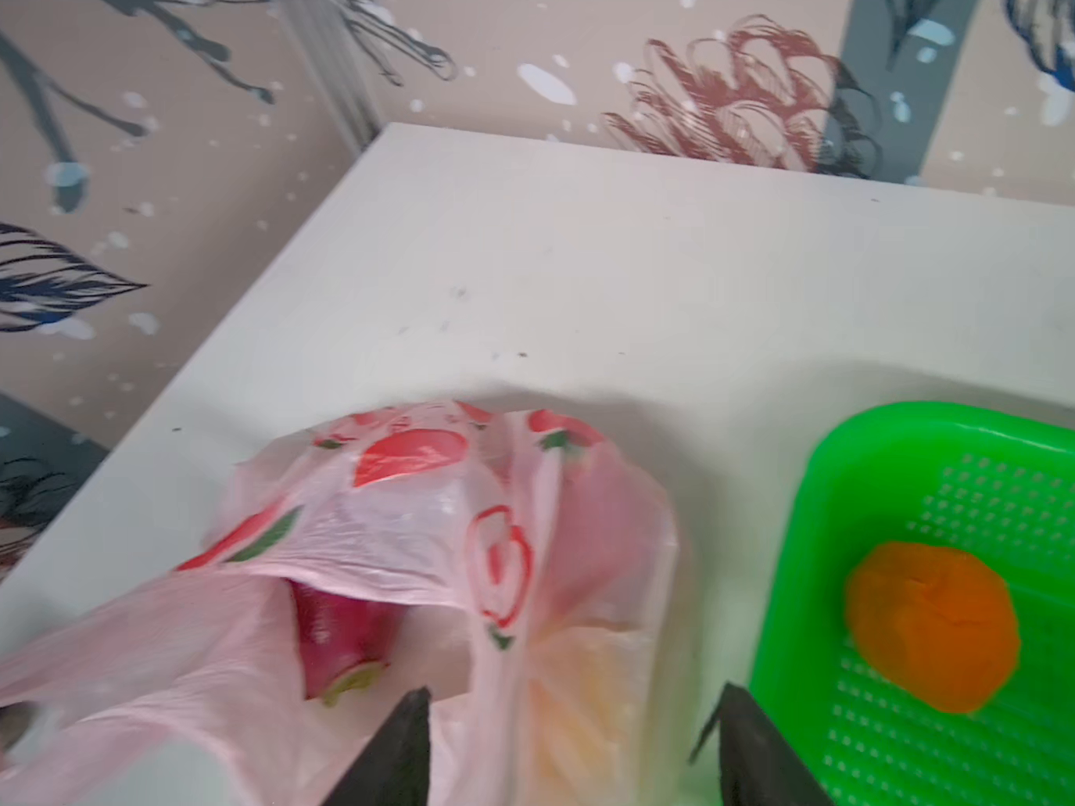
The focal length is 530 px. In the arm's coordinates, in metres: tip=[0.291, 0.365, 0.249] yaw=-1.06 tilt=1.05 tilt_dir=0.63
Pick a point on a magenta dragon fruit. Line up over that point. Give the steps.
Magenta dragon fruit: at (341, 642)
Spot straight below the gripper: (650, 751)
Error right in the picture ~ -0.162 m
Error up in the picture ~ 0.051 m
Picture right, in the arm's axes = (cos(yaw), sin(yaw)) = (cos(-1.06), sin(-1.06)) = (0.489, -0.872)
Picture up, in the arm's axes = (-sin(yaw), cos(yaw)) = (0.872, 0.489)
Move = error right * picture right + error up * picture up = -0.162 * (0.489, -0.872) + 0.051 * (0.872, 0.489) = (-0.035, 0.166) m
Goal = tip + move = (0.291, 0.365) + (-0.035, 0.166) = (0.256, 0.531) m
Length of the move = sqrt((-0.035)**2 + 0.166**2) = 0.170 m
Lined up before moving (within 0.02 m)? 0.170 >= 0.02, so no
